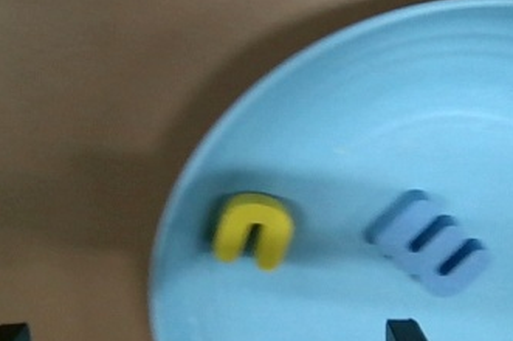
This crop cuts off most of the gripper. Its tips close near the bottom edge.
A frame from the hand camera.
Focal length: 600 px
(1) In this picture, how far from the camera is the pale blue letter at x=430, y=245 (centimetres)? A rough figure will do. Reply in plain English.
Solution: 20 cm.
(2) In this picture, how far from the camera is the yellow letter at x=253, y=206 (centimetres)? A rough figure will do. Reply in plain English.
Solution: 19 cm.
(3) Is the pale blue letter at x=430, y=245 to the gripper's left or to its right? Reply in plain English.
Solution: Right for the pale blue letter at x=430, y=245.
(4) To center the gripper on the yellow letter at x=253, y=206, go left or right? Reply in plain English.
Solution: Right.
